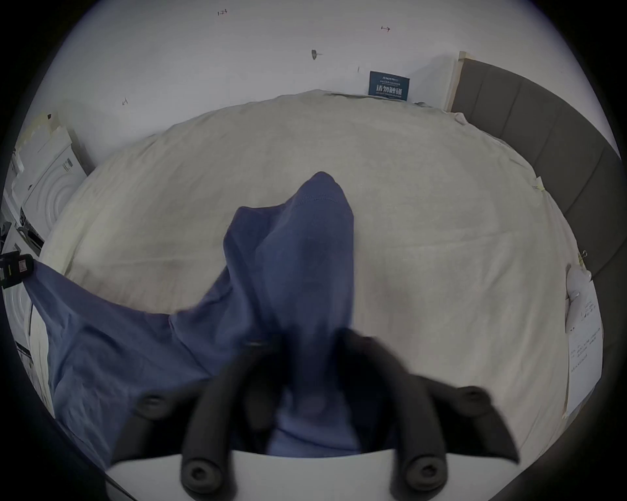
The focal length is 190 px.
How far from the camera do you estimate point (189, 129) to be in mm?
402

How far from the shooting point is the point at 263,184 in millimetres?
196

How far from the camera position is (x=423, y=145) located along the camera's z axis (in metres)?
0.251

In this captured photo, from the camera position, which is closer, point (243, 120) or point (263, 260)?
point (263, 260)

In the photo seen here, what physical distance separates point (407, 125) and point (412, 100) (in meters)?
0.526

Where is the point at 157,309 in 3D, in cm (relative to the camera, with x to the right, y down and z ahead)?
(-13.8, 5.1, 12.1)

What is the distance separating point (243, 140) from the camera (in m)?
0.274

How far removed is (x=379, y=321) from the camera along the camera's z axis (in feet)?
0.387

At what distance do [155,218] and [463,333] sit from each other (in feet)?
1.136

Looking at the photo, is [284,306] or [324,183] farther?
[324,183]

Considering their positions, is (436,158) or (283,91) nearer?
(436,158)

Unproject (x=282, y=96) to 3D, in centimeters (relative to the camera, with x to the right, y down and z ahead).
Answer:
(-12.3, -61.3, 56.0)

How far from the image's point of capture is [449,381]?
0.293 feet

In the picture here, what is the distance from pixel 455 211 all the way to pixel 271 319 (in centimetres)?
21.3

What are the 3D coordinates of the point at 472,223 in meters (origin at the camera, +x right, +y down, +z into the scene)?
(0.177, -0.030, 0.157)

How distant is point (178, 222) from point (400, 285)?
23.0cm

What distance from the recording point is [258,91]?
55.7cm

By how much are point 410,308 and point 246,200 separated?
18.3cm

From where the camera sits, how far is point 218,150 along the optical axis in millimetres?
260

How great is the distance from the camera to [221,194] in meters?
0.191

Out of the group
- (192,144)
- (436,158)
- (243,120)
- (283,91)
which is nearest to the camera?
(436,158)

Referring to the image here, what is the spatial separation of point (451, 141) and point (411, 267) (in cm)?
34.8

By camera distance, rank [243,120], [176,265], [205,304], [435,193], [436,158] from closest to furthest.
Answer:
[205,304], [176,265], [435,193], [436,158], [243,120]
